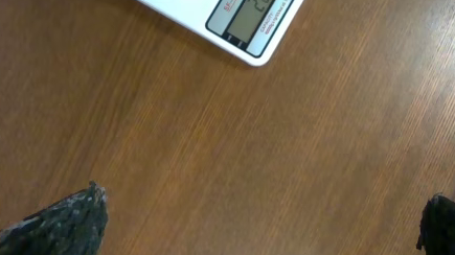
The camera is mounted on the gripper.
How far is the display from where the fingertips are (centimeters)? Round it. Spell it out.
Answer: twenty-three centimetres
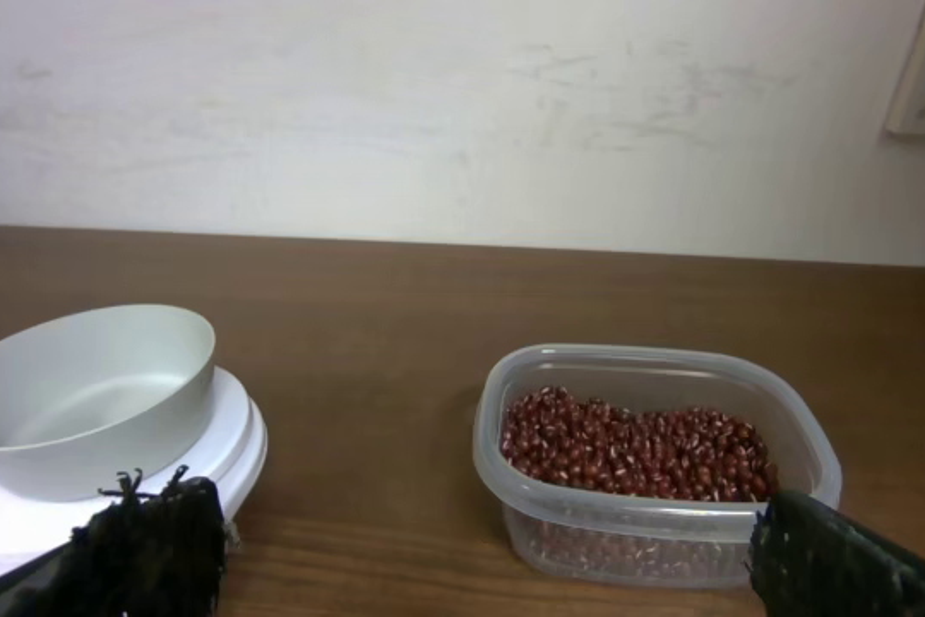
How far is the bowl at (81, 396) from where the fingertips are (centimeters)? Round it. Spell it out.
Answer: thirty-three centimetres
